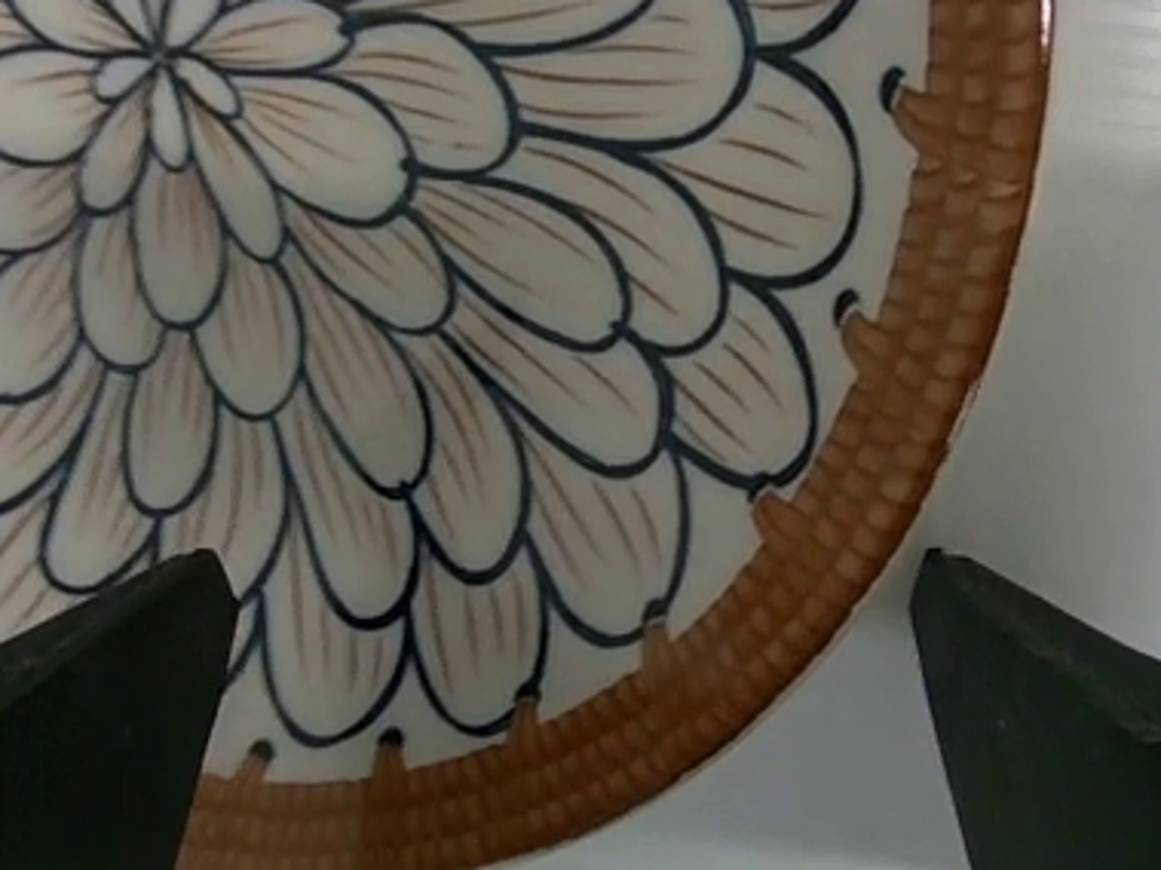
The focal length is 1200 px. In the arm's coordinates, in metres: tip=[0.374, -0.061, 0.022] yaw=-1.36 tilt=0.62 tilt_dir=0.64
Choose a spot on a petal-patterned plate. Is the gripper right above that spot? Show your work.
Petal-patterned plate: pixel (415, 151)
Spot straight below the gripper: (566, 575)
Error right in the picture ≈ -0.019 m
Error up in the picture ≈ 0.051 m
Picture right, in the arm's axes = (cos(yaw), sin(yaw)) = (cos(-1.36), sin(-1.36)) = (0.209, -0.978)
Picture up, in the arm's axes = (-sin(yaw), cos(yaw)) = (0.978, 0.209)
Move = error right · picture right + error up · picture up = -0.019 · (0.209, -0.978) + 0.051 · (0.978, 0.209) = (0.046, 0.029) m
New position = tip + move = (0.374, -0.061) + (0.046, 0.029) = (0.420, -0.032) m
Distance to move = √(0.046² + 0.029²) = 0.054 m
Lined up (within 0.02 m)? 0.054 ≥ 0.02, so no
